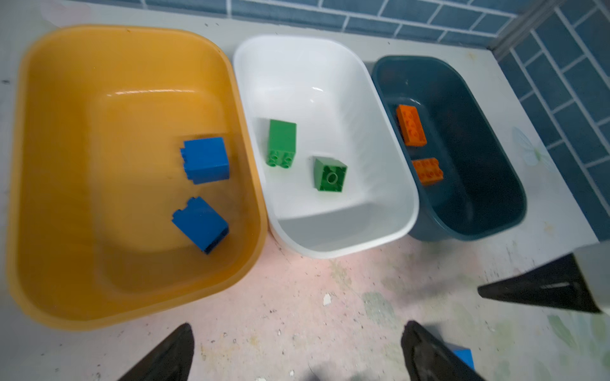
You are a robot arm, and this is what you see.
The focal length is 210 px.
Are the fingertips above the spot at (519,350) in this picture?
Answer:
Yes.
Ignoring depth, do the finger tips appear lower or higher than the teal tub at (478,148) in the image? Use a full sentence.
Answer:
In the image, the finger tips appear lower than the teal tub at (478,148).
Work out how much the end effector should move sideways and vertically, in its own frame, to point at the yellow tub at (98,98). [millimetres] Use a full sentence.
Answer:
To line the gripper up with the yellow tub at (98,98) in its own frame, it should move 212 millimeters left and 83 millimeters up.
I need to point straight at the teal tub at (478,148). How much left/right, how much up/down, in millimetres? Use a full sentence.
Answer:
In the wrist camera view, aligning the jaws with the teal tub at (478,148) takes a move of 258 millimeters right and 22 millimeters up.
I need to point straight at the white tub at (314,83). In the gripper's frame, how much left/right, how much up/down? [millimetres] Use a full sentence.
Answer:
The alignment correction needed for the white tub at (314,83) in the gripper frame is 28 millimeters right and 99 millimeters up.
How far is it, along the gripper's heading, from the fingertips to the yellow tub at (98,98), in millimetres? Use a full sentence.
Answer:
Along where the gripper points, the separation between its tips and the yellow tub at (98,98) is 199 millimeters.
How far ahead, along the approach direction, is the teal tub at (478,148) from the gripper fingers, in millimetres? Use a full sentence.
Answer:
The axial distance from the jaws to the teal tub at (478,148) is 237 millimeters.
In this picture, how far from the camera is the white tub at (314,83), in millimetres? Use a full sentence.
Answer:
The scene depth at the white tub at (314,83) is 306 millimeters.
